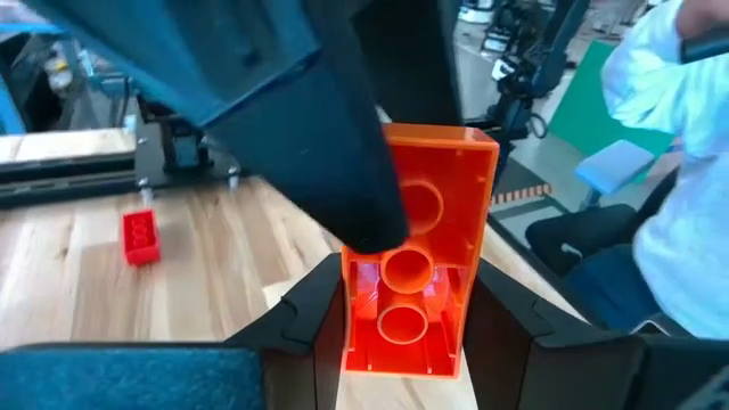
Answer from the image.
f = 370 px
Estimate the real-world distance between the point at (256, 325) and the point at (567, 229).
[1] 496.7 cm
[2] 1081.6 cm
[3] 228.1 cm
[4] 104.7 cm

[4]

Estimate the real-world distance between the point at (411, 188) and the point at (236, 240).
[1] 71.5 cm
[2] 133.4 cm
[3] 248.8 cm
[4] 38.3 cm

[4]

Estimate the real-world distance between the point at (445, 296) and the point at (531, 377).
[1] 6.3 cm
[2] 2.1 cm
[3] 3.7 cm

[3]

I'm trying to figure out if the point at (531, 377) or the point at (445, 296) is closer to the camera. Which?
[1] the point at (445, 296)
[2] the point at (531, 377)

[2]

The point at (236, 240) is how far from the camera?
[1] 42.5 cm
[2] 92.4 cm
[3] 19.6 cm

[1]

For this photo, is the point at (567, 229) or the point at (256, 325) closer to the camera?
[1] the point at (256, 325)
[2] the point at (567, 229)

[1]

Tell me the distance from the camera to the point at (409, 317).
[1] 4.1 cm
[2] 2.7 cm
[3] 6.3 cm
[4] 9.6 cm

[4]

